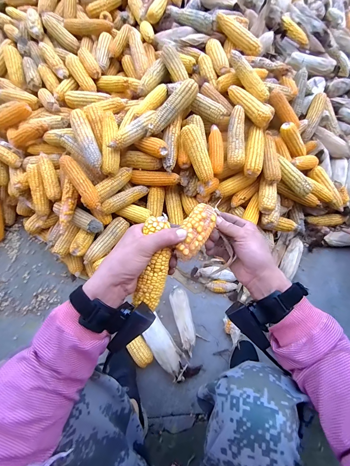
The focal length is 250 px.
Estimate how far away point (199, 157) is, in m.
0.675
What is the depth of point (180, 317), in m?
0.746
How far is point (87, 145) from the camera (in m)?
0.664
